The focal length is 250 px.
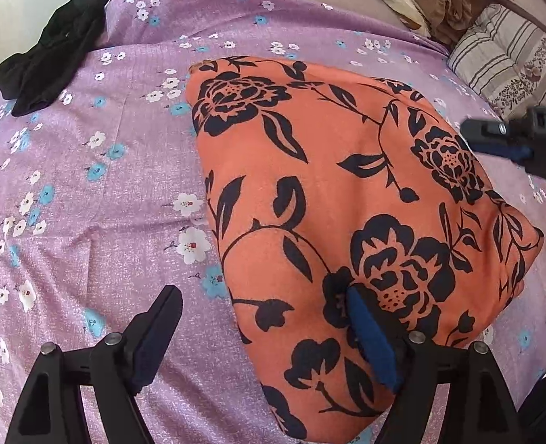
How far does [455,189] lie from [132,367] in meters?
0.20

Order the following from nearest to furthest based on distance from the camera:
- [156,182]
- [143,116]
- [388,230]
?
[388,230] < [156,182] < [143,116]

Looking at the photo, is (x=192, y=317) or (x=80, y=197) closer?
(x=192, y=317)

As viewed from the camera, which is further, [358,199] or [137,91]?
[137,91]

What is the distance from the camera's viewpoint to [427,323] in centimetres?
9.2

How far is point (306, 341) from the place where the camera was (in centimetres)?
8.5

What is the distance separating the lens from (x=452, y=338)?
0.287ft

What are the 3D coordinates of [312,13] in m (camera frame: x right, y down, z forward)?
(0.084, -0.408, 0.353)

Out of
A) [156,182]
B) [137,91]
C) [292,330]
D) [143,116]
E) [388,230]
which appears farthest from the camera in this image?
[137,91]

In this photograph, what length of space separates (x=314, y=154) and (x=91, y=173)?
7.82 inches

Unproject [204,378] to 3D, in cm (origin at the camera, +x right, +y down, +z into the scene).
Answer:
(-3.6, 8.6, 11.2)

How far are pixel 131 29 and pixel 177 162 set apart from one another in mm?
398

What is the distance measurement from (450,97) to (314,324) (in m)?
0.48

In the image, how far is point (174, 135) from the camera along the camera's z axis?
211 mm

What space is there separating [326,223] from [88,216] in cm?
17.5

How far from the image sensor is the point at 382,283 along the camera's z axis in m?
0.10

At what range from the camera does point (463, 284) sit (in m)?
0.10

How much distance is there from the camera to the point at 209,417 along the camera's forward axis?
9.8 cm

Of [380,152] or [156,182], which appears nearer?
[380,152]

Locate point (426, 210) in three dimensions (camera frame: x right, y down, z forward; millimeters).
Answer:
(84, -6, 116)

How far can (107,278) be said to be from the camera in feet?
0.45

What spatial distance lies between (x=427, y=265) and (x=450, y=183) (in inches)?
2.90

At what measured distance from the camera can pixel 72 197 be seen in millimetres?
166
